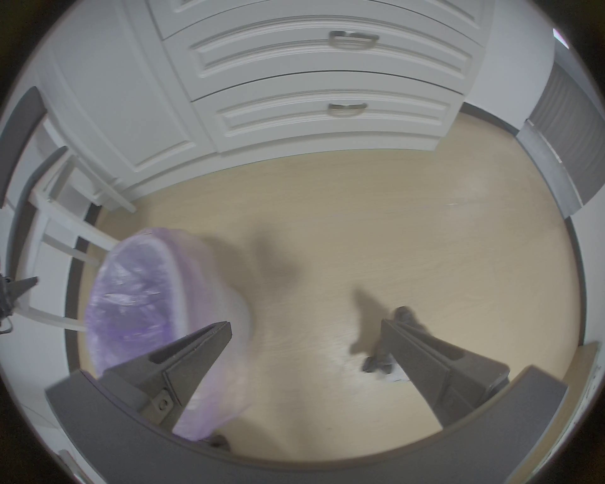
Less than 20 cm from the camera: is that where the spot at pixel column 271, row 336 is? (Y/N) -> N.
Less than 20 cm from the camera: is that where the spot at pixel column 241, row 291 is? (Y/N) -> N.
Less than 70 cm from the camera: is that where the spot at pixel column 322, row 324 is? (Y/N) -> Y.
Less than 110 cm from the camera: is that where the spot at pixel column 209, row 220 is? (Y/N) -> Y.
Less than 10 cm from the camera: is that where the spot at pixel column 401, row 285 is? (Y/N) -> N.
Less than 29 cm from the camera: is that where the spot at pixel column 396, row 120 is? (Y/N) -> N.
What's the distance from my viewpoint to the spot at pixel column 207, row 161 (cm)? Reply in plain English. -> Looks like 48.0 cm.
